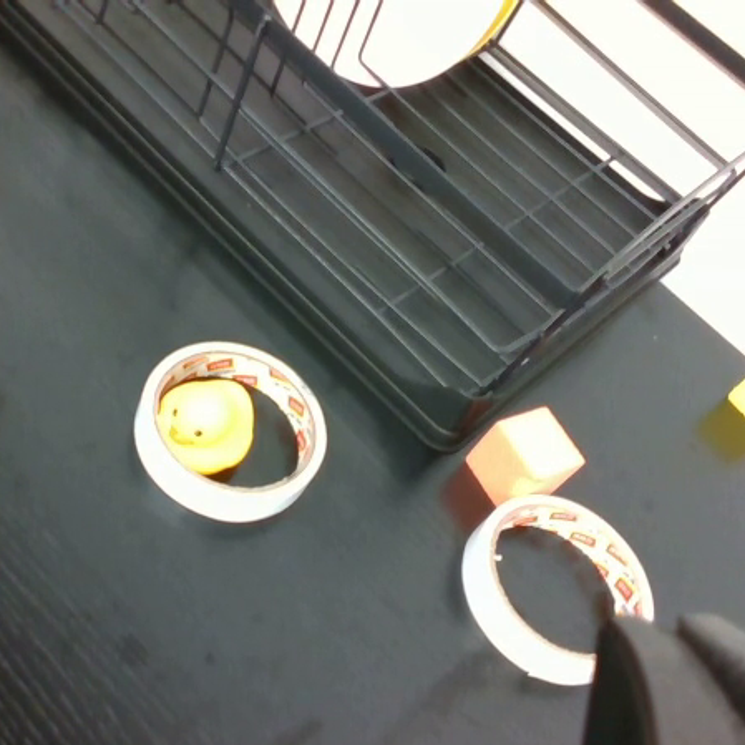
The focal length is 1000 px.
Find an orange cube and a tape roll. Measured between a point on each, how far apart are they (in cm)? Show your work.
Orange cube: pixel (526, 455), depth ≈ 51.0 cm
Tape roll: pixel (249, 365), depth ≈ 51.0 cm
Difference across the image ≈ 14.7 cm
Depth difference = 51.0 − 51.0 = 0.0 cm
Total distance = √(difference across the image² + depth difference²) = √(14.7² + 0.0²) = 14.7 cm
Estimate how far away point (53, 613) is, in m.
0.422
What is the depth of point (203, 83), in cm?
61.1
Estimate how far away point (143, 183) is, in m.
0.572
